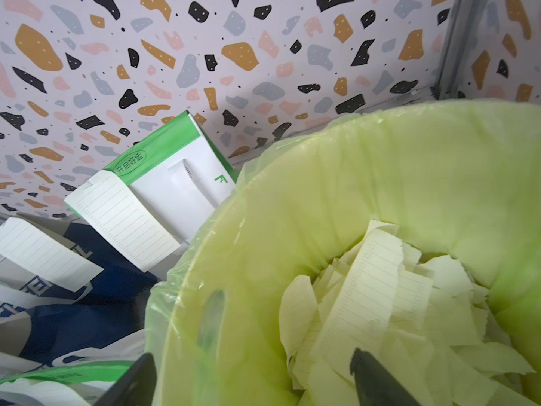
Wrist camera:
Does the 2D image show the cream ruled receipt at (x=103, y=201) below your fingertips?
No.

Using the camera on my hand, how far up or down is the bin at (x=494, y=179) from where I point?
Up: 4.1 cm.

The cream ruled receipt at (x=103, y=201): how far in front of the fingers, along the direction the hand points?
Around 23.8 cm.

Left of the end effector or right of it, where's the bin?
Right.

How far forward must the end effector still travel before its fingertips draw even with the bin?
Around 8.6 cm.

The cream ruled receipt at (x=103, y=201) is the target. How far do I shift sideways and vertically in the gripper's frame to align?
Left: 20.1 cm, down: 3.5 cm.

